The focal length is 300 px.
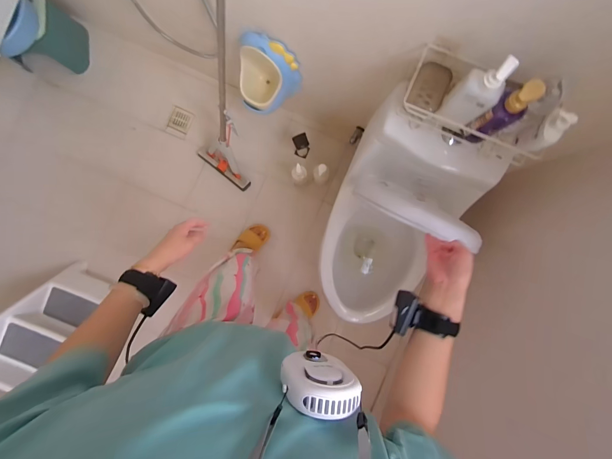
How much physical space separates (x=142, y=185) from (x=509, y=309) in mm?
1440

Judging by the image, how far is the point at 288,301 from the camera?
1.34m

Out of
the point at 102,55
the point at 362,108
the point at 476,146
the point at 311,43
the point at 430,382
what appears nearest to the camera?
the point at 430,382

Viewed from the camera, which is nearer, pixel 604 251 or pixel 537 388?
pixel 604 251

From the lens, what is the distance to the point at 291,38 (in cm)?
106.4

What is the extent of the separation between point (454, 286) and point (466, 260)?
4.9 cm

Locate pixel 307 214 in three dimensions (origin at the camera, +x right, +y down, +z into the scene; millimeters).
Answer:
(5, -69, 1413)

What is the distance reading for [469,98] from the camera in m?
0.62

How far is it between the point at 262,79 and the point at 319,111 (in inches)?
11.18

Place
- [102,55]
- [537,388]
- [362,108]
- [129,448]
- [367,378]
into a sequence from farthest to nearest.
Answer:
[102,55]
[362,108]
[367,378]
[537,388]
[129,448]

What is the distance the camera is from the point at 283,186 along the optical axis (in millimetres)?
1401

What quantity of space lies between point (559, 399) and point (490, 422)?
0.20m

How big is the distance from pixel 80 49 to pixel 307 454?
1739 mm

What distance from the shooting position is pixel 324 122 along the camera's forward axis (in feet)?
4.24

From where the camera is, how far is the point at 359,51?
105.8 cm

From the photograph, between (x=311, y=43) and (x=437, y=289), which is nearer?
(x=437, y=289)

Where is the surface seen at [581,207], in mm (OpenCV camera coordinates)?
(526, -41, 573)

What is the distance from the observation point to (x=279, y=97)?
3.512 feet

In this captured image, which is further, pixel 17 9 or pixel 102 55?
pixel 102 55

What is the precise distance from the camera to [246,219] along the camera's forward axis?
1390 mm

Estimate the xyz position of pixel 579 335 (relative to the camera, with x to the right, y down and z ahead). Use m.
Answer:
(0.504, 0.195, 0.554)

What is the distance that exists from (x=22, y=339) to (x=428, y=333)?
135.7 centimetres

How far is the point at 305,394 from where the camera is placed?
313mm
